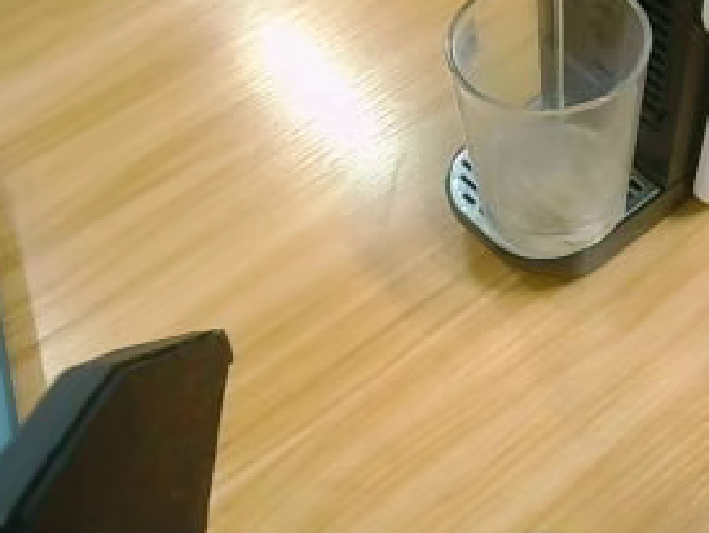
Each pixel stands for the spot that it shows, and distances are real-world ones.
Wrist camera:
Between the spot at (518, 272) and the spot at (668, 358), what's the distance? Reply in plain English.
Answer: A string stretched from the spot at (518, 272) to the spot at (668, 358) would measure 3.2 inches.
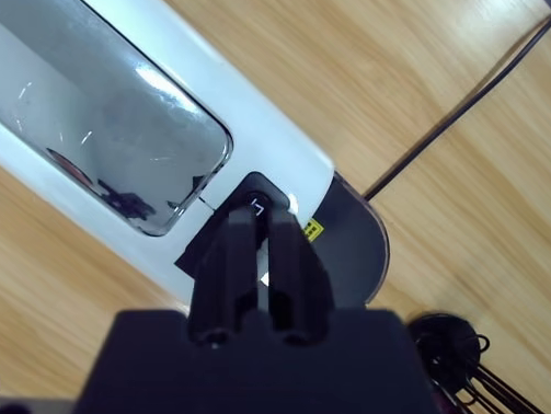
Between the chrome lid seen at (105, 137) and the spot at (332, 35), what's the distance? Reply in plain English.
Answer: A string stretched from the chrome lid seen at (105, 137) to the spot at (332, 35) would measure 11.3 inches.
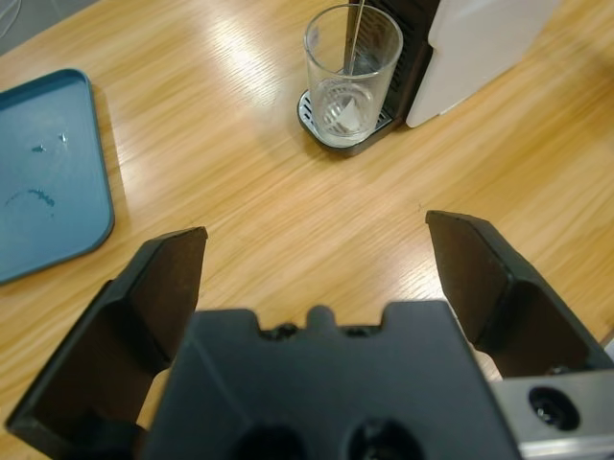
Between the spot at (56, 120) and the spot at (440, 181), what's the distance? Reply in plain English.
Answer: A string stretched from the spot at (56, 120) to the spot at (440, 181) would measure 17.1 inches.
